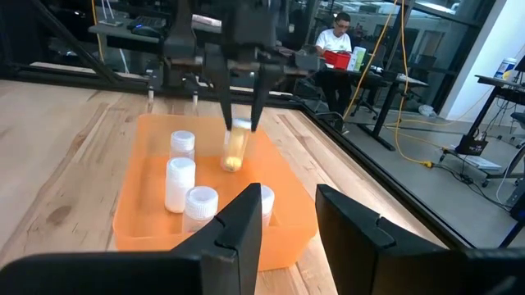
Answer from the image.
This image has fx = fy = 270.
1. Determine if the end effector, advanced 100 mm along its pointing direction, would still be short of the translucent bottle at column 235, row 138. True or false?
true
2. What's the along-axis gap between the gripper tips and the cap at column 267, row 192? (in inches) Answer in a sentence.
For the fingertips to be even with the cap at column 267, row 192, the arm must advance 6.0 in.
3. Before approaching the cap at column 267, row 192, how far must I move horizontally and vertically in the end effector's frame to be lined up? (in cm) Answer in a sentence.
The alignment correction needed for the cap at column 267, row 192 in the gripper's own frame is 1.1 cm to the left and 8.9 cm down.
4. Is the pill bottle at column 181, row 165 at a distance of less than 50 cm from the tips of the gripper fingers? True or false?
true
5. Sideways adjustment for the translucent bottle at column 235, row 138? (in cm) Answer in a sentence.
Centering the tool tip on the translucent bottle at column 235, row 138 calls for a sideways translation of 5.2 cm to the left.
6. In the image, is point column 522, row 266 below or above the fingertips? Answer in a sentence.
Point column 522, row 266 appears below the fingertips in the image.
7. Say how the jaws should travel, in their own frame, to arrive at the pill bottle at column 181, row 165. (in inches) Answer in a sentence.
The hand-frame displacement from the fingertips to the pill bottle at column 181, row 165 is 4.2 in to the left, 2.7 in down and 7.0 in forward.
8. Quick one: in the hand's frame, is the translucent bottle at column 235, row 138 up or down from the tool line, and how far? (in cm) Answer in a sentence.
The TCP, moving up or down in the gripper's frame to center on the translucent bottle at column 235, row 138, needs to go 5.6 cm down.
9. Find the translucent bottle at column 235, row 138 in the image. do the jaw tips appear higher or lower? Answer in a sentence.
In the image, the jaw tips appear lower than the translucent bottle at column 235, row 138.
